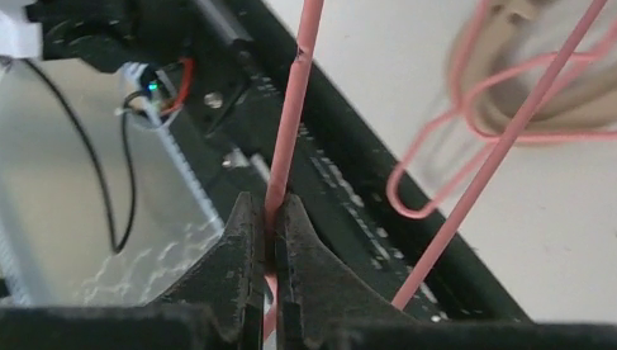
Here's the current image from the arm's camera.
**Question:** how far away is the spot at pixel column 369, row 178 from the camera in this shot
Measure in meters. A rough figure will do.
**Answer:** Roughly 0.39m

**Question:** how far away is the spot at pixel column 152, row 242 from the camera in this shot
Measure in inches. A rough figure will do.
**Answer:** Roughly 21in

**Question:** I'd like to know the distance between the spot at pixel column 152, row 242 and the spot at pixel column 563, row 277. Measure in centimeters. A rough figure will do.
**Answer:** Roughly 37cm

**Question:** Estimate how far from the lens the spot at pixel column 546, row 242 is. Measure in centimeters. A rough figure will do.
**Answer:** Roughly 32cm

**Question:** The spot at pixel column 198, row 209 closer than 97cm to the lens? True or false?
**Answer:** True

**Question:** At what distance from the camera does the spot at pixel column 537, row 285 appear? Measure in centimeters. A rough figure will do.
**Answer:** Roughly 33cm

